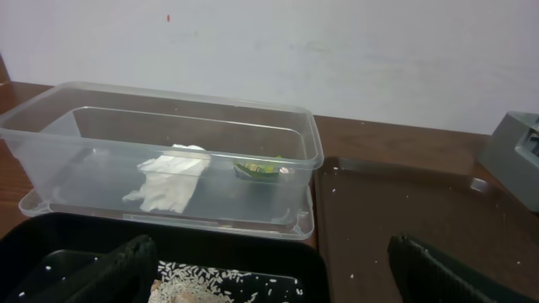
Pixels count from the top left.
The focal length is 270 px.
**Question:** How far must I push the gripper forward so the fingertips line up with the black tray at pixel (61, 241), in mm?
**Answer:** about 124 mm

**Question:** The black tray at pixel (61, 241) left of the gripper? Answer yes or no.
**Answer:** yes

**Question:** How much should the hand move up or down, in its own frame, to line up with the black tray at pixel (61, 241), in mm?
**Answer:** 119 mm down

